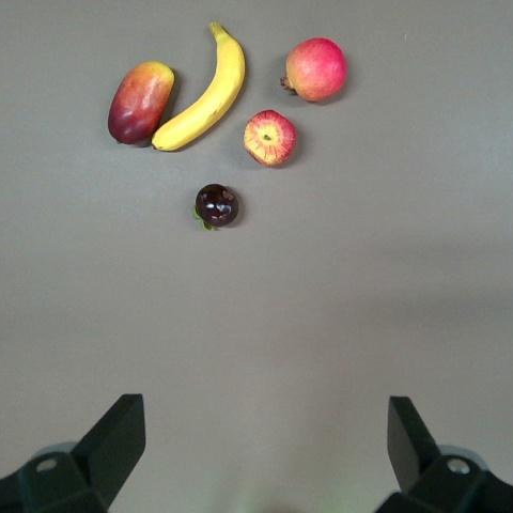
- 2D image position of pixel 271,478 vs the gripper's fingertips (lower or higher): lower
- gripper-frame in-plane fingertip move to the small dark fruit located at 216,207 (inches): left 3.7, then up 3.9
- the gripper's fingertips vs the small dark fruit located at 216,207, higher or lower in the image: lower
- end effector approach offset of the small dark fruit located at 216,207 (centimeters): 41.2
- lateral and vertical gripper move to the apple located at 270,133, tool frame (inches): left 0.7, then up 7.7
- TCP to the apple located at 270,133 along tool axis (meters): 0.391
